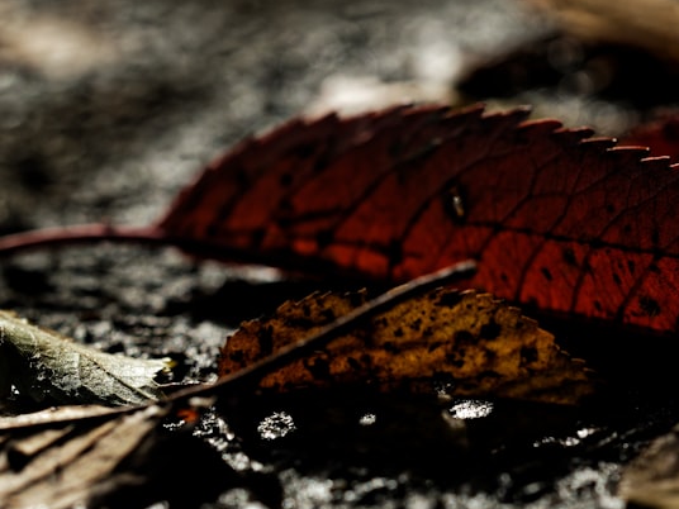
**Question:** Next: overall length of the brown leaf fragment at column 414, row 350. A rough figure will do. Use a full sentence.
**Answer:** The overall length of the brown leaf fragment at column 414, row 350 works out to 0.03 m.

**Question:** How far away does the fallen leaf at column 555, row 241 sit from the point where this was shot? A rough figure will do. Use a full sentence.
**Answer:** In this image, the depth of the fallen leaf at column 555, row 241 is roughly 0.20 m.

